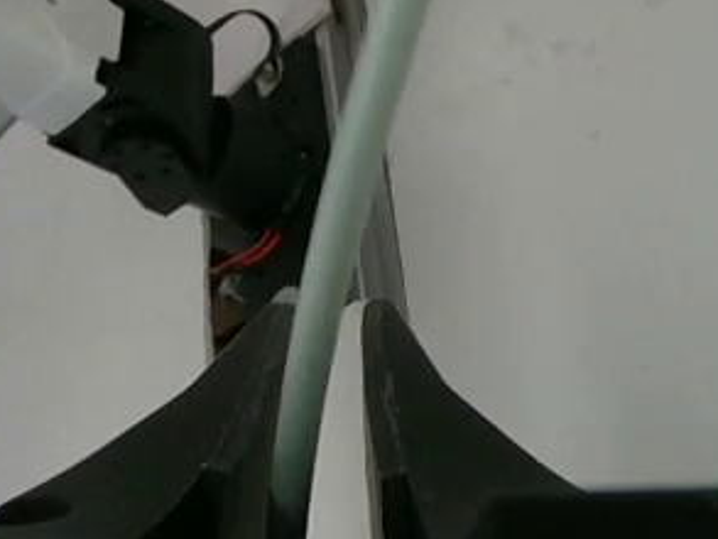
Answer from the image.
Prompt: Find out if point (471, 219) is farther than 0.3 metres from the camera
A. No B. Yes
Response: B.

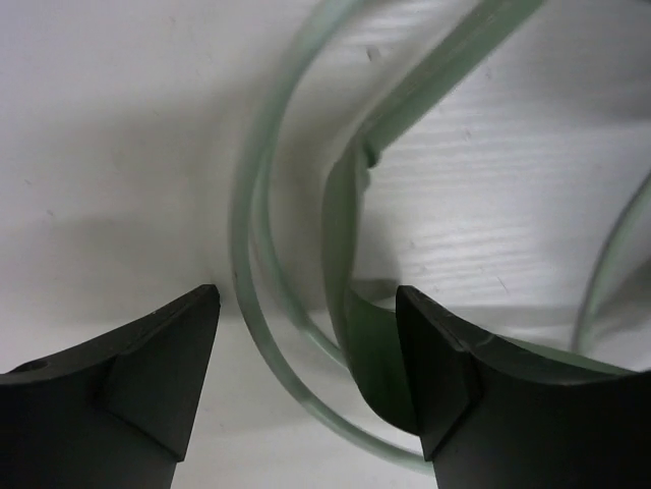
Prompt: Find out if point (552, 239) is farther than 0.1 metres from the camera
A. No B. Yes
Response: B.

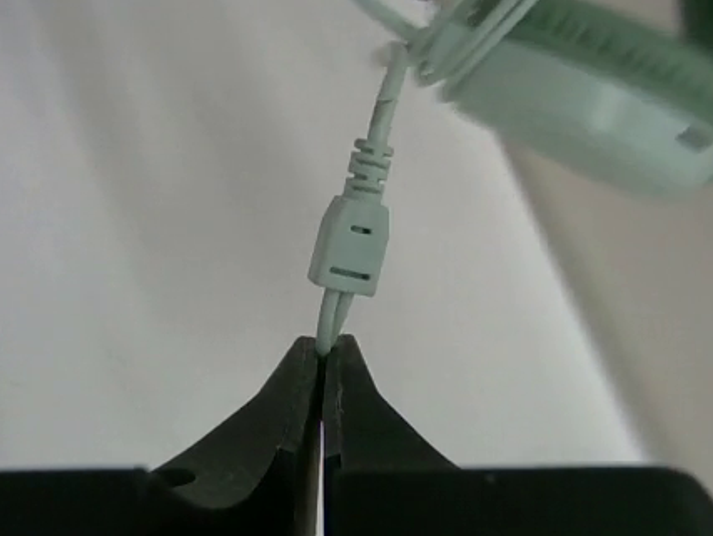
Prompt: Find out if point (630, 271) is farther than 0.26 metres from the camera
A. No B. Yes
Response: B.

